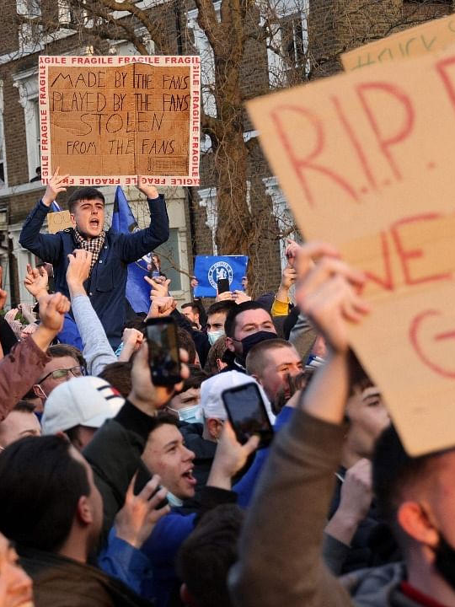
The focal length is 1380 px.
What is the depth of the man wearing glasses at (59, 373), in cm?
629.3
